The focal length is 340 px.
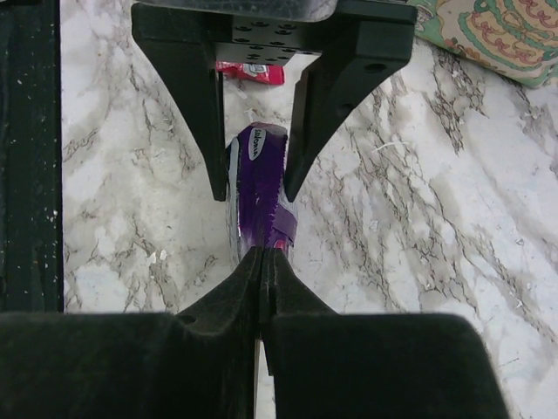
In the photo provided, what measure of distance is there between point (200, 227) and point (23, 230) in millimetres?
151

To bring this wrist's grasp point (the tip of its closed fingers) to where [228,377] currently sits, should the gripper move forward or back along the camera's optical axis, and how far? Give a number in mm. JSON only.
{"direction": "back", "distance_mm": 94}

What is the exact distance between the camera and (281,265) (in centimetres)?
11.6

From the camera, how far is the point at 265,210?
167mm

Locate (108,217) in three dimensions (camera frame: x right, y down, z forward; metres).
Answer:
(-0.151, 0.006, 0.300)

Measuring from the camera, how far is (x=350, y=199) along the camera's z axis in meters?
0.32

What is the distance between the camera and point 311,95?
16.1 cm

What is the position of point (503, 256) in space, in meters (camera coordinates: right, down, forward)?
(0.211, 0.043, 0.322)

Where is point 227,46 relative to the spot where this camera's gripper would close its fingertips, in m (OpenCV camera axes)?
(-0.018, -0.093, 0.007)

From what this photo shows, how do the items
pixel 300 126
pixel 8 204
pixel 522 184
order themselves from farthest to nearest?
pixel 522 184 → pixel 8 204 → pixel 300 126

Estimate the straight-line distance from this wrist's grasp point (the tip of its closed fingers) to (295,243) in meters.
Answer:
0.16

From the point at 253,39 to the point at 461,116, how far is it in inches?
11.37

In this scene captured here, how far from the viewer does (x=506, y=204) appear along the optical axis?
0.33 meters

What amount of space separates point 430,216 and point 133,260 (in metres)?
0.27

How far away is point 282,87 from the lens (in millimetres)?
342

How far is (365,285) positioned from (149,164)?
22.4cm

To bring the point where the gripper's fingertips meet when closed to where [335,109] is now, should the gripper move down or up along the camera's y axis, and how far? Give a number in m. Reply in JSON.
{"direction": "up", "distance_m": 0.063}

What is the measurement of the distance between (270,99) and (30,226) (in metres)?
0.24

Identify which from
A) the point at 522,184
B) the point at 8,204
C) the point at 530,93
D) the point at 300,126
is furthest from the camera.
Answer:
the point at 530,93

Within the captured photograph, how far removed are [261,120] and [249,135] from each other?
148 millimetres

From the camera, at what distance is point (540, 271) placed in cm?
32.2

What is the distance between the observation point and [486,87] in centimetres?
36.3

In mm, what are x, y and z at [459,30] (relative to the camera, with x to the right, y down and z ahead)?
(173, -174, 328)

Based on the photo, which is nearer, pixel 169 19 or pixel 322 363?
pixel 322 363

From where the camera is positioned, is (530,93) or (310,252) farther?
(530,93)

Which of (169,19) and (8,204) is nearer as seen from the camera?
(169,19)

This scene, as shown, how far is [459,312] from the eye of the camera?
306mm
